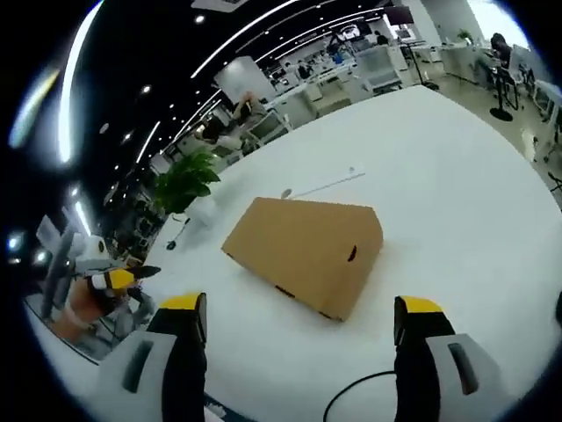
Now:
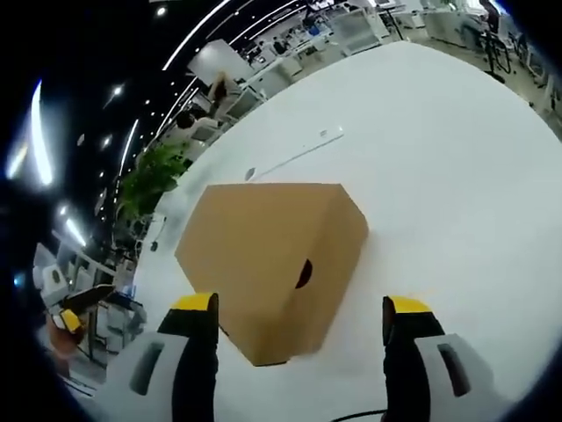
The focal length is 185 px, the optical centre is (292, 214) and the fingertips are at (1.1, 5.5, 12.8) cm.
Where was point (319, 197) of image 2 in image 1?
[355, 216]
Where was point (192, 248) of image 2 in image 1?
[243, 243]
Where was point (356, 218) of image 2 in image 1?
[379, 233]
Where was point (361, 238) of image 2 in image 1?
[378, 248]
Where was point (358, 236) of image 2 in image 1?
[379, 244]
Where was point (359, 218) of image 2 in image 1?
[380, 233]
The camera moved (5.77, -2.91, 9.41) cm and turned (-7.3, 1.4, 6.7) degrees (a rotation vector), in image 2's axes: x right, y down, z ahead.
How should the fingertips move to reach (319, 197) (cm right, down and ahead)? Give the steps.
In image 1: (355, 216)
Lens distortion: too large to triangulate
Depth ≈ 14.8 cm
Right of the camera = (x - centre x) * depth / focal length = (319 - 292) * 14.8 / 185 = 2.2 cm
Down from the camera = (y - centre y) * depth / focal length = (197 - 214) * 14.8 / 185 = -1.4 cm
Offset = (right, down, depth) - fingertips = (2.2, -1.4, 14.8) - (1.1, 5.5, 12.8) = (1.1, -6.9, 2.0) cm
Would closing now pinch that exact spot? no
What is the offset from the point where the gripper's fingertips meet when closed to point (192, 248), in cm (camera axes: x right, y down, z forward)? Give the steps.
In image 1: (243, 243)
Lens distortion: too large to triangulate
Depth ≈ 25.4 cm
Right of the camera ≈ -15.4 cm
Down from the camera ≈ 5.2 cm
Offset = (right, down, depth) - fingertips = (-15.4, 5.2, 25.4) - (1.1, 5.5, 12.8) = (-16.5, -0.3, 12.6) cm
Would closing now pinch that exact spot? no
